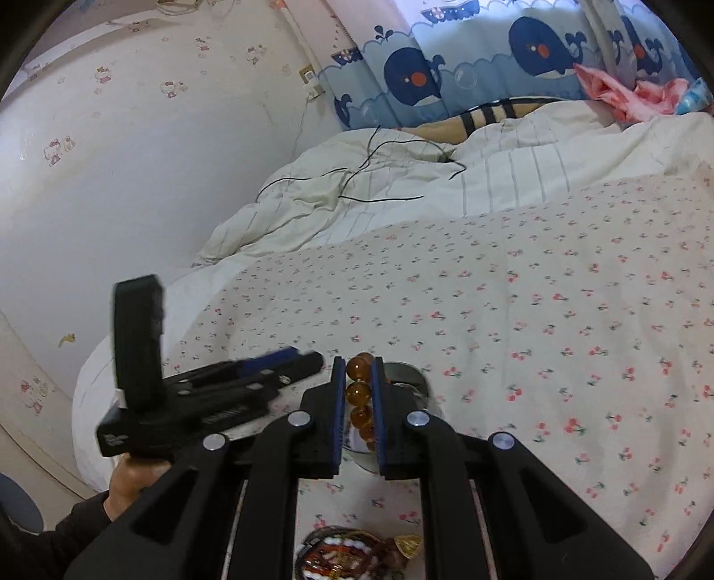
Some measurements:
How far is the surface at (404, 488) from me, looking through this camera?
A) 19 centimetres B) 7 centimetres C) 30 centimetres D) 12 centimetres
A
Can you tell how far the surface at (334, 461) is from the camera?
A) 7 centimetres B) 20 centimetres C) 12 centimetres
A
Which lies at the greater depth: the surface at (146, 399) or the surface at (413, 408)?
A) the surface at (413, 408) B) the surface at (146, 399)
B
